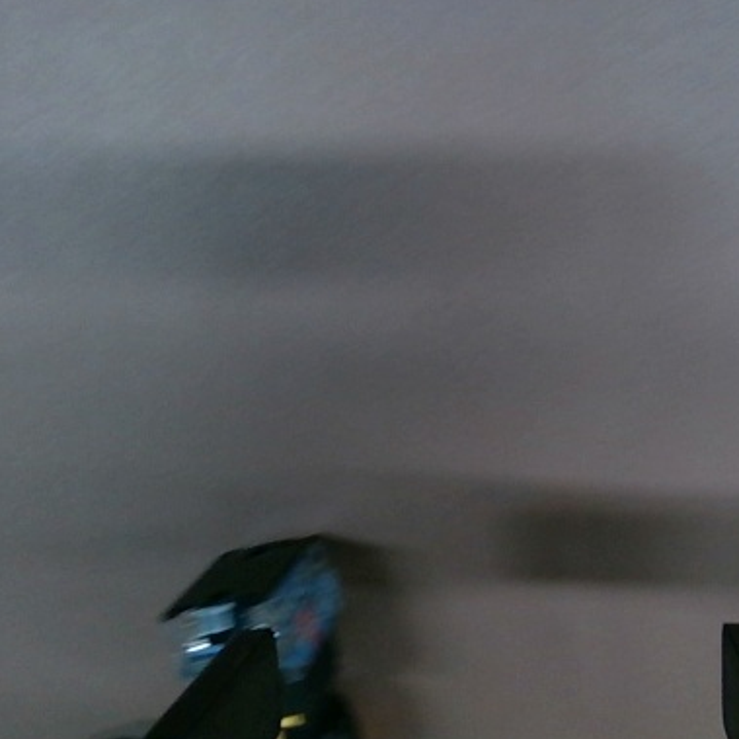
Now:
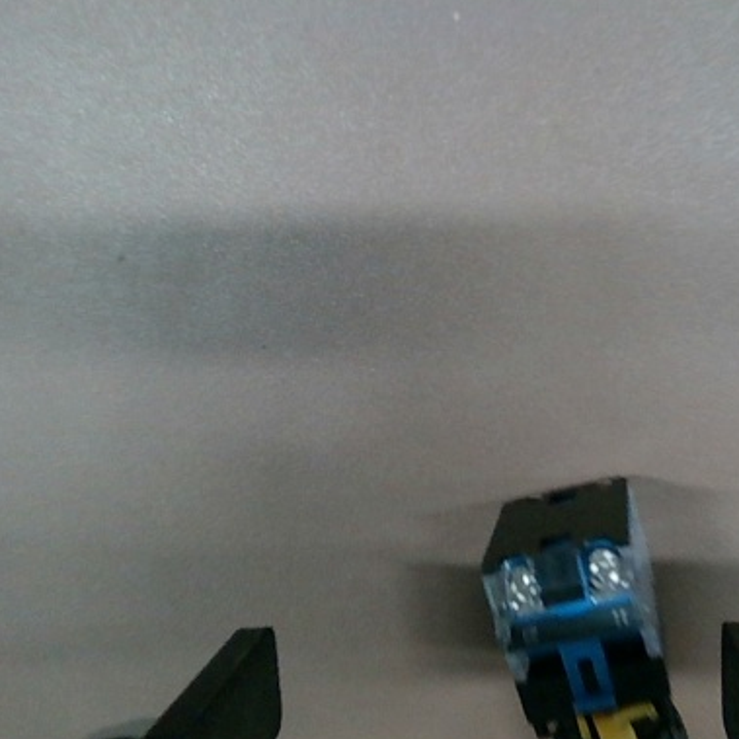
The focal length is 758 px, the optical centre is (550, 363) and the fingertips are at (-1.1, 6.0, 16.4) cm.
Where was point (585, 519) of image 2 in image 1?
[254, 576]
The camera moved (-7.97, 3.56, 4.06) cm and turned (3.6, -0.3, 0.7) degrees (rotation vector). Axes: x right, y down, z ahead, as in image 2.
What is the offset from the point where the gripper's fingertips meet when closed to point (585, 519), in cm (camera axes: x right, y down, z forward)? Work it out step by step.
In image 1: (254, 576)
Lens distortion: small
With the camera's turn undone = (254, 576) rotated by (-3.6, 0.3, -0.7) degrees = (256, 632)
Disparity in x = 256 - 585 = -329 px
Pixels from centre = 256 - 550 = -294 px
Depth = (focal length × move right - pixels from centre × move ahead) / disparity = (758 × (-7.97) - (-294) × 4.06) / (-329) = (-6041.26 - (-1193.64)) / (-329) = -4847.62 / (-329) = 14.7 cm
Right of the camera = (x - centre x) × depth / focal length = (585 - 550) × 14.7 / 758 = 0.7 cm
Down from the camera = (y - centre y) × depth / focal length = (519 - 363) × 14.7 / 758 = 3.0 cm
From the fingertips = (right, down, depth) - fingertips = (0.7, 3.0, 14.7) - (-1.1, 6.0, 16.4) = (1.8, -3.0, -1.7) cm
Would the fingertips close on that exact spot? no
